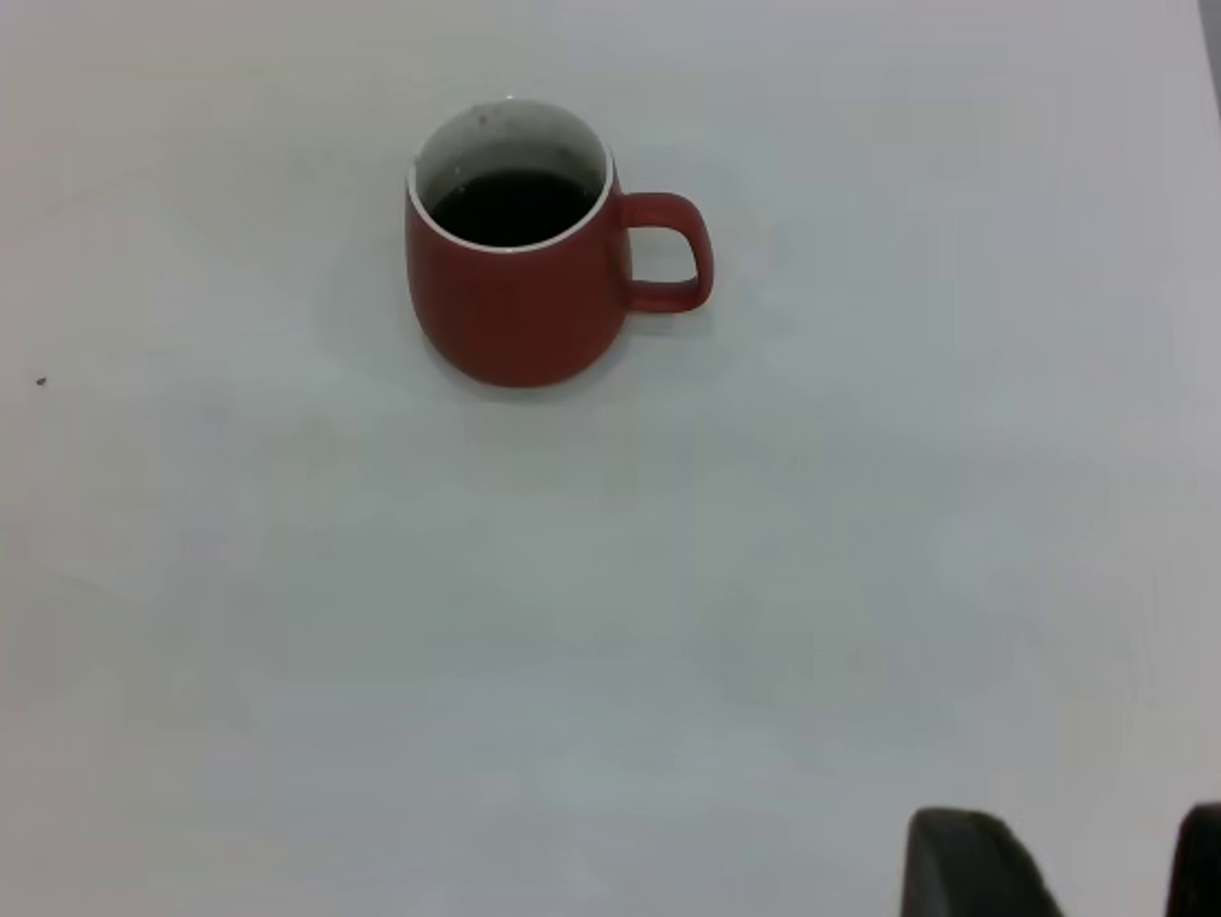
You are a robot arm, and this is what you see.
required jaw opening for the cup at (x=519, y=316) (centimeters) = 10
